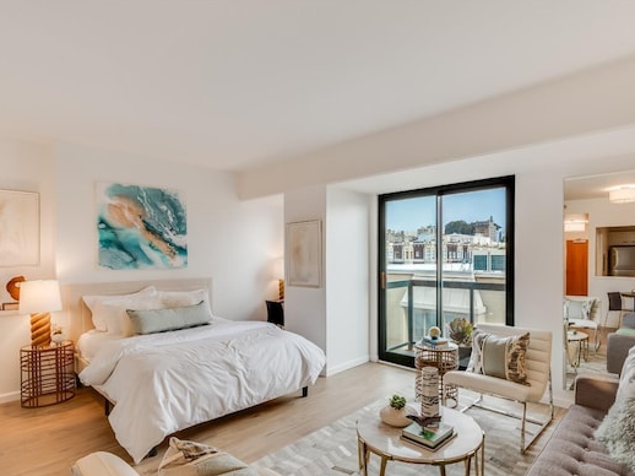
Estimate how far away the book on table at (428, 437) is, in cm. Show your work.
Endpoints: (401, 433), (455, 433)
Real span ≈ 29.5 cm
Span in the image = 455 - 401 = 54 px
Focal length ≈ 380 px
Depth = focal length · real span / span in the image = 380 · 29.5 / 54 = 207.6 cm
